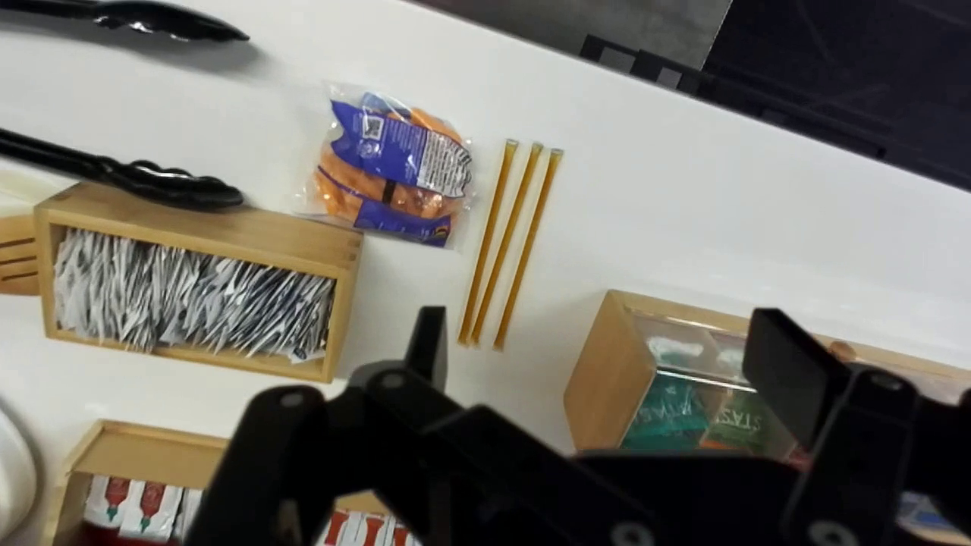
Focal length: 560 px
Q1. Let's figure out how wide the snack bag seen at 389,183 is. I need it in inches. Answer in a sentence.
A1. Side to side, the width of the snack bag seen at 389,183 is about 3.8 inches.

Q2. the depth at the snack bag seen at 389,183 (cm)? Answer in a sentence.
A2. Seen from the camera, the snack bag seen at 389,183 lies at a depth of 34.8 centimeters.

